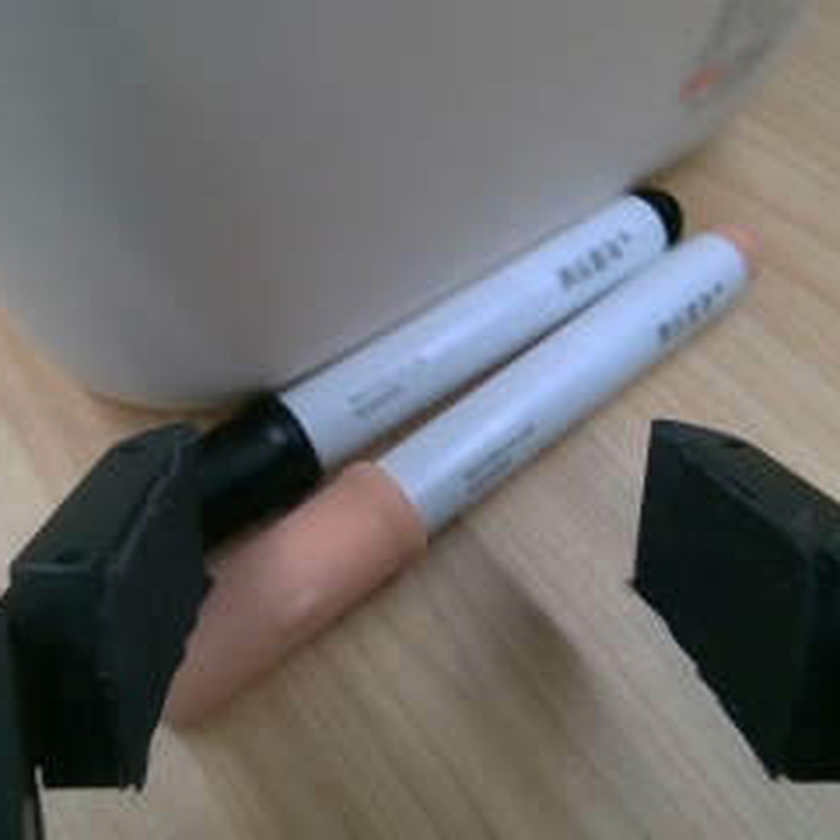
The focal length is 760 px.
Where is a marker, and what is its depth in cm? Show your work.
Pixel: (302, 428)
Endpoints: (411, 321), (451, 391)
Size in pixels = sqrt((451 - 411)**2 + (391 - 321)**2) = 81 px
Physical size ~ 1.3 cm
Distance from the camera = focal length * physical size / size in pixels = 760 * 1.3 / 81 = 12.2 cm
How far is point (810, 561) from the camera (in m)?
0.066
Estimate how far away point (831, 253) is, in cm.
15.9
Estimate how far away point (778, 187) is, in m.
0.168
